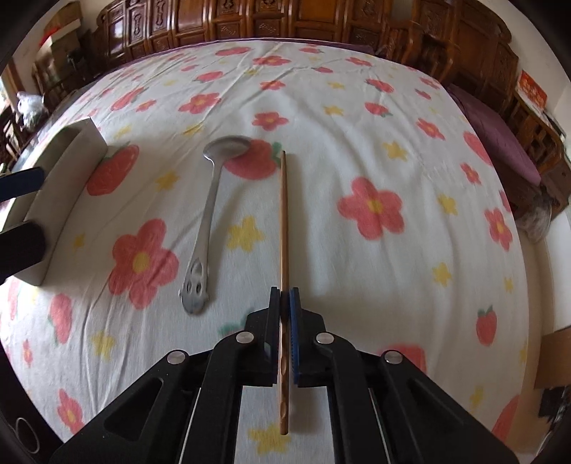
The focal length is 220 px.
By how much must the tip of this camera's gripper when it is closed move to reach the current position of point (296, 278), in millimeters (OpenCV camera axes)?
(6, -13, 6)

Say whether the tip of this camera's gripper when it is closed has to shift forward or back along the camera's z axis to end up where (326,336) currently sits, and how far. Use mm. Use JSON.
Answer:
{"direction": "back", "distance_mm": 48}

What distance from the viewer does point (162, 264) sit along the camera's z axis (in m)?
0.137

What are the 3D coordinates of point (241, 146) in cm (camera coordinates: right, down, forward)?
(-3.9, -8.6, 18.5)

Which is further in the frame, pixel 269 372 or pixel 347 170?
pixel 347 170

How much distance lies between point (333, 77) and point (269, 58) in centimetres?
14.3

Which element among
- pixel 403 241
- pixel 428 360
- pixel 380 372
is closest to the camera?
pixel 380 372

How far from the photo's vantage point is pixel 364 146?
0.620ft

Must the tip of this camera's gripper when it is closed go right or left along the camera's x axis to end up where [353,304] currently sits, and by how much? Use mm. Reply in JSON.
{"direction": "right", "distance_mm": 42}

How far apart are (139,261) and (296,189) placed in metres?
0.132

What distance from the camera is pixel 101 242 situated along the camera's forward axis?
14.4cm

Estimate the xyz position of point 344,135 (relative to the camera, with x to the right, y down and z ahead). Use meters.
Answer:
(0.061, -0.106, 0.196)

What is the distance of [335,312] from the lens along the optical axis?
12.6 cm

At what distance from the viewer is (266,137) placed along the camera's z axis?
19.1 centimetres

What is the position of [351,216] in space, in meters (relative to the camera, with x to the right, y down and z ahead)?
(0.049, -0.018, 0.155)

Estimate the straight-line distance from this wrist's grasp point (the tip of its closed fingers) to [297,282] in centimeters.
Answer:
1.4

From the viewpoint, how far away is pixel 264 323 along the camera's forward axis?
3.61 inches

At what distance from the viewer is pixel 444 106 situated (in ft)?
0.865

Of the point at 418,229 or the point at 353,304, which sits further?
the point at 418,229

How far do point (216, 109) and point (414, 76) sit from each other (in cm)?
43.6

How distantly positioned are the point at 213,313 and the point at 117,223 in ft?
0.401

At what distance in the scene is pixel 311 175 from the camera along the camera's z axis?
0.171m

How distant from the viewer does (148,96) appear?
257 millimetres

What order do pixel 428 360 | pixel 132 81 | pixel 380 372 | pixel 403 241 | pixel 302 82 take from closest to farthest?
pixel 380 372, pixel 428 360, pixel 403 241, pixel 302 82, pixel 132 81

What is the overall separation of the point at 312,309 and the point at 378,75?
16.19 inches

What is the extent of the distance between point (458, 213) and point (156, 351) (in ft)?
0.886
